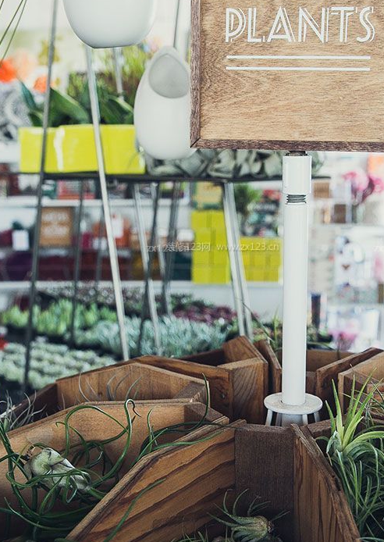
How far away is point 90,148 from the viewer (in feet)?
7.15

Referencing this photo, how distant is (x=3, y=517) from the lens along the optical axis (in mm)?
1015

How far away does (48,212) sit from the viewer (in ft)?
14.1

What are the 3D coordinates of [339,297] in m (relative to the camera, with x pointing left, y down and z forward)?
(-0.84, 0.15, 3.94)

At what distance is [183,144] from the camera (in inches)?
59.8

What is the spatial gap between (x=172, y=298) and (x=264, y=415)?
2.54 m

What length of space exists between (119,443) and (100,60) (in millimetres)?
3080

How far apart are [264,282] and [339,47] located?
3.08 metres

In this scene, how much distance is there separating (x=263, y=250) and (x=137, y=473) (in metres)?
3.12

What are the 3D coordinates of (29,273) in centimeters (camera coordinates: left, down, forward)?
(96, 1, 417)

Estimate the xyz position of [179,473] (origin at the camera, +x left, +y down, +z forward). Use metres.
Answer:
(0.02, 0.27, 0.93)

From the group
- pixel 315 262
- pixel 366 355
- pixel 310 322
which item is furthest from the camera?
pixel 315 262

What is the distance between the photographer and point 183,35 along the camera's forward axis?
14.4ft

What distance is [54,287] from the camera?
4.01m

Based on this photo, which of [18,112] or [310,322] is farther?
[18,112]

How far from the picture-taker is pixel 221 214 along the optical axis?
3.87m

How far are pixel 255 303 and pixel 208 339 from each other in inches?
58.8

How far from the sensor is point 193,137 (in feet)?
3.23

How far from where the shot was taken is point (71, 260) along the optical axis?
4094mm

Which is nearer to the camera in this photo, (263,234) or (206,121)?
(206,121)

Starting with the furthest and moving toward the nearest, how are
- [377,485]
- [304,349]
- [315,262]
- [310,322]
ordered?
[315,262] → [310,322] → [304,349] → [377,485]

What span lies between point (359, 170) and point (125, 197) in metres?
1.36

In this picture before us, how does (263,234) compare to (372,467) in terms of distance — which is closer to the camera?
(372,467)
